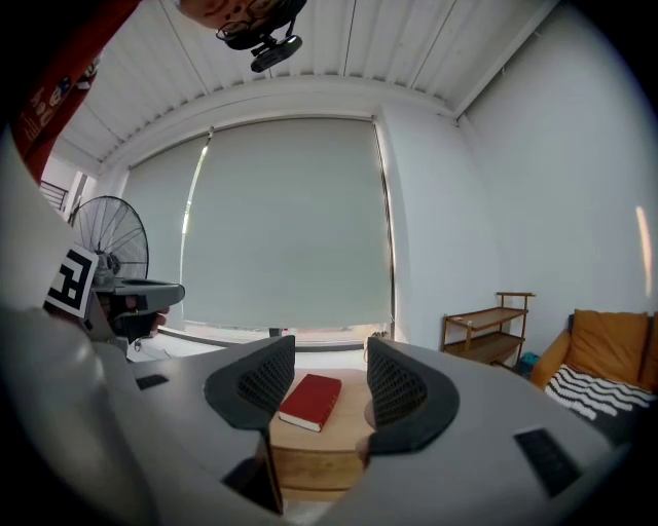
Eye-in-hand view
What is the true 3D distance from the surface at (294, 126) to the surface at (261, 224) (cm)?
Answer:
104.3 cm
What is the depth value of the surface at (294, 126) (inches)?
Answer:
46.9 in
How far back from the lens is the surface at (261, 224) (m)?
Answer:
1.078 m
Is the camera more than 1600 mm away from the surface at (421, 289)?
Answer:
no
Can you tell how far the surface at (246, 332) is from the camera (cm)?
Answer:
104.6 cm
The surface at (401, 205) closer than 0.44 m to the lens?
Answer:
no
